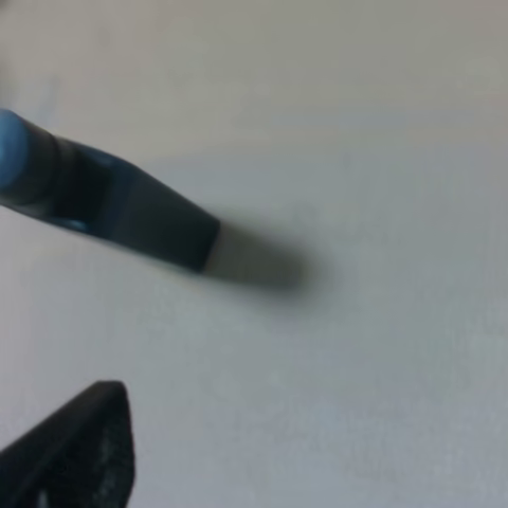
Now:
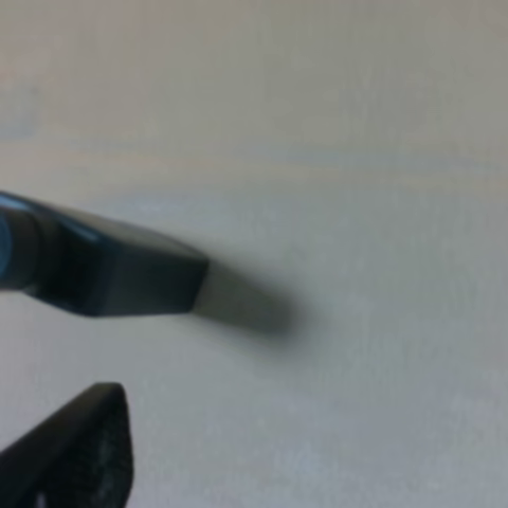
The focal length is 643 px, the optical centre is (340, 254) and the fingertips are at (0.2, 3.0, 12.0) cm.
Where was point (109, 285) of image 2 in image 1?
[122, 211]
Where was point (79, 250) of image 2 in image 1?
[94, 171]
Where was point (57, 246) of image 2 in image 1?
[72, 163]
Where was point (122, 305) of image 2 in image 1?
[134, 235]
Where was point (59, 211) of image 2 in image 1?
[77, 141]
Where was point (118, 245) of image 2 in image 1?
[132, 169]
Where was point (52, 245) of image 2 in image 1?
[68, 163]
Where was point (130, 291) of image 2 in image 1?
[142, 224]
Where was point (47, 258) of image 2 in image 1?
[61, 175]
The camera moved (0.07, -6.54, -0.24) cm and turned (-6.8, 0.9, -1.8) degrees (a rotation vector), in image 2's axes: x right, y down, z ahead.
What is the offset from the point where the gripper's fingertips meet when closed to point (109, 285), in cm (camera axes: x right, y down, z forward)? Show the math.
Same point in image 1: (122, 211)
Lens distortion: small
Without the rotation = (122, 211) rotated by (6.8, -0.9, 1.8) degrees = (110, 126)
Shift in y = 126 − 285 = -159 px
Pixels from centre = 126 − 254 = -128 px
Depth = (focal length × move down − pixels from centre × move ahead) / shift = (643 × (-6.54) − (-128) × (-0.24)) / (-159) = (-4205.22 − 30.72) / (-159) = -4235.94 / (-159) = 26.6 cm
Right of the camera = (x − centre x) × depth / focal length = (109 − 340) × 26.6 / 643 = -9.6 cm
Down from the camera = (y − centre y) × depth / focal length = (285 − 254) × 26.6 / 643 = 1.3 cm
From the fingertips = (right, down, depth) − fingertips = (-9.6, 1.3, 26.6) − (0.2, 3.0, 12.0) = (-9.8, -1.7, 14.6) cm
Between the fingers? no
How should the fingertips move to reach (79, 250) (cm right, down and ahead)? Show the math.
Same point in image 1: (94, 171)
Lens distortion: small
Without the rotation = (94, 171) rotated by (6.8, -0.9, 1.8) degrees = (80, 83)
Shift in y = 83 − 250 = -167 px
Pixels from centre = 83 − 254 = -171 px
Depth = (focal length × move down − pixels from centre × move ahead) / shift = (643 × (-6.54) − (-171) × (-0.24)) / (-167) = (-4205.22 − 41.04) / (-167) = -4246.26 / (-167) = 25.4 cm
Right of the camera = (x − centre x) × depth / focal length = (79 − 340) × 25.4 / 643 = -10.3 cm
Down from the camera = (y − centre y) × depth / focal length = (250 − 254) × 25.4 / 643 = -0.2 cm
From the fingertips = (right, down, depth) − fingertips = (-10.3, -0.2, 25.4) − (0.2, 3.0, 12.0) = (-10.5, -3.2, 13.4) cm
Between the fingers? no
